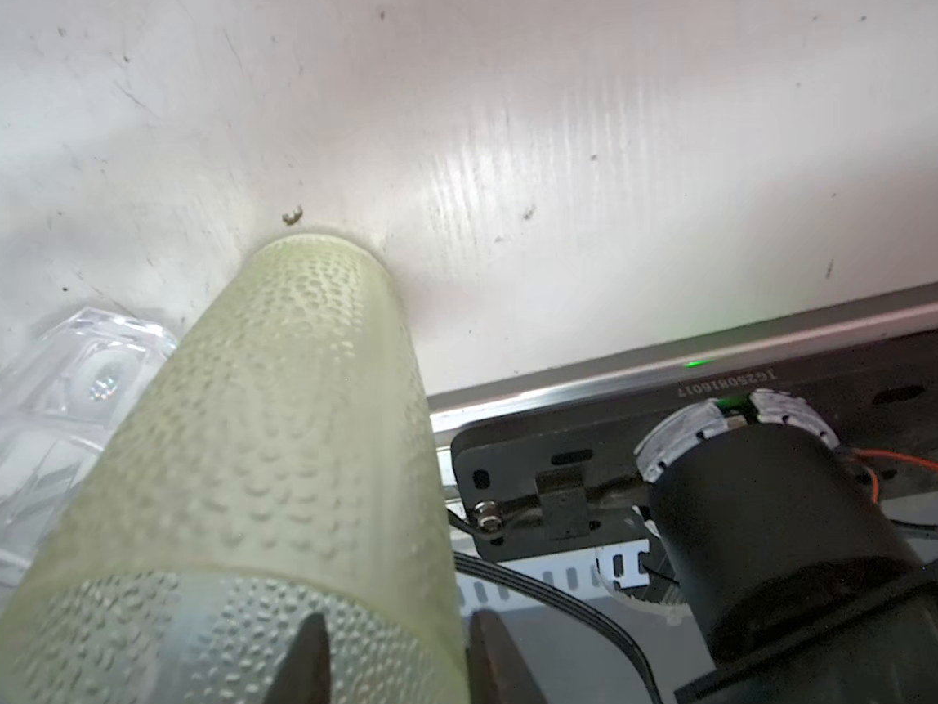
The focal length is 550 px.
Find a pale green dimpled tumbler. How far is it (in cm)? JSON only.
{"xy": [256, 508], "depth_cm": 8.1}
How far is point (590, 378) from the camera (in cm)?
20.1
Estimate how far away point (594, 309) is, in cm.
18.7
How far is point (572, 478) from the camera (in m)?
0.21
